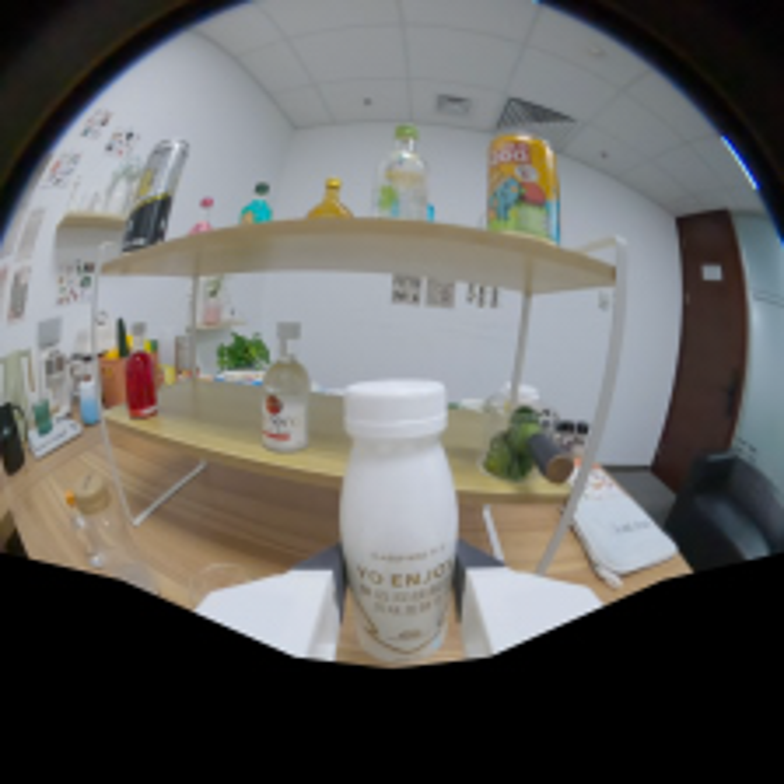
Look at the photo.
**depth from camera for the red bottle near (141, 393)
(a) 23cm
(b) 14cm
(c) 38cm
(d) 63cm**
a

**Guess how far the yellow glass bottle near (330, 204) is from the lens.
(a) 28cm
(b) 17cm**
a

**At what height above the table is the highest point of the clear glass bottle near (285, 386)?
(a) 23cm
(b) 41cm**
a

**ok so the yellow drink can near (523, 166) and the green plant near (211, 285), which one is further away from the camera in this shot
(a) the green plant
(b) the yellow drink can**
a

